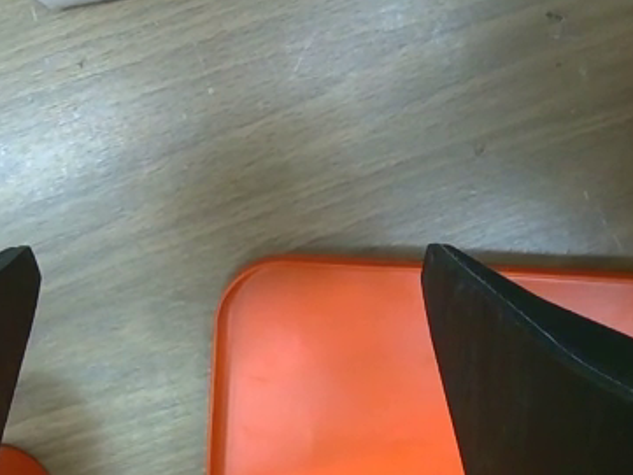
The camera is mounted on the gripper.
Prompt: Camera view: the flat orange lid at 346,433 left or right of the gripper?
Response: Right

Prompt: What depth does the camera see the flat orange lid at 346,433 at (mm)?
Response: 233 millimetres

